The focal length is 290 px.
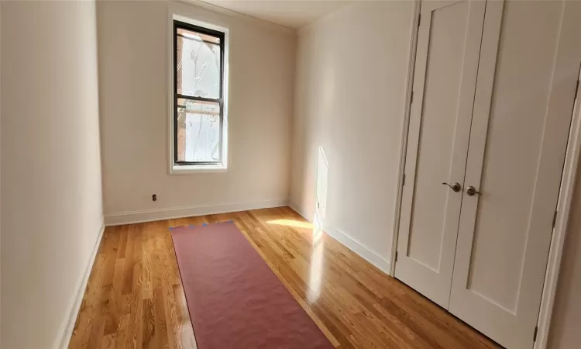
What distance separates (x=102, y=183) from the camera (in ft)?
11.2

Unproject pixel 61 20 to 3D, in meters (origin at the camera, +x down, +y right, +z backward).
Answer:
(-0.92, -1.38, -1.74)

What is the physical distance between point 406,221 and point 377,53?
163 cm

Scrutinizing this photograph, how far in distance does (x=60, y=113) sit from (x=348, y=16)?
2880 millimetres

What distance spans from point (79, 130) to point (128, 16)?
1.85 metres

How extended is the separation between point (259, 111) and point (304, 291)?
2.76 metres

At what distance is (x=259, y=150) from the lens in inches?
174

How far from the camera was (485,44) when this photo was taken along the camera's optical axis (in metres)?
1.92

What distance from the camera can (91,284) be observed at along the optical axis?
2.31 meters

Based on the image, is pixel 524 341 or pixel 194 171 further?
pixel 194 171

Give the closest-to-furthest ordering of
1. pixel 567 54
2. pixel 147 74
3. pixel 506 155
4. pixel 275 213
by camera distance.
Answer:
pixel 567 54, pixel 506 155, pixel 147 74, pixel 275 213

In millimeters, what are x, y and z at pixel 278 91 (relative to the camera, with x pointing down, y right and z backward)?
(-1260, -182, -4387)

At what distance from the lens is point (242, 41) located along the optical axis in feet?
13.2

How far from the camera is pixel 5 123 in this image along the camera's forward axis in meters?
1.04

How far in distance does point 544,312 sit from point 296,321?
1.47 metres

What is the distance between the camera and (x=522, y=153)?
68.9 inches

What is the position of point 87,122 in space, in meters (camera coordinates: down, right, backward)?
(-0.46, -1.78, -2.54)

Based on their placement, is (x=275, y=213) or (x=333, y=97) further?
(x=275, y=213)

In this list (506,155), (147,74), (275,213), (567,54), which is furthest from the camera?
(275,213)

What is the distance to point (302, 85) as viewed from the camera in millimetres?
4246

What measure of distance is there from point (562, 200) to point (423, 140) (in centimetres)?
99

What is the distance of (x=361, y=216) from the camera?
10.2ft

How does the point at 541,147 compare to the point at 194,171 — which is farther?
the point at 194,171
